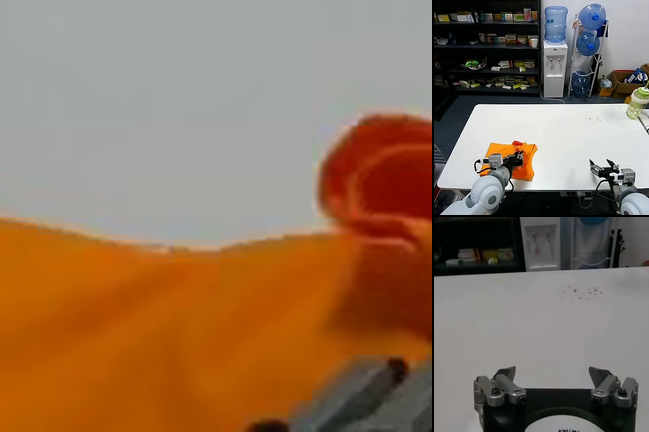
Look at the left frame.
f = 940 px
Is the point at (136, 404) less than 7 inches away from where the picture was taken? Answer yes or no. Answer: No.
what depth is the point at (238, 115) at Answer: Around 16.3 inches.
What depth would a depth sensor at the camera report for the point at (230, 238)? Answer: Around 14.4 inches.
Check if the point at (24, 75) is closer to camera than the point at (207, 247). Answer yes or no. Answer: No.
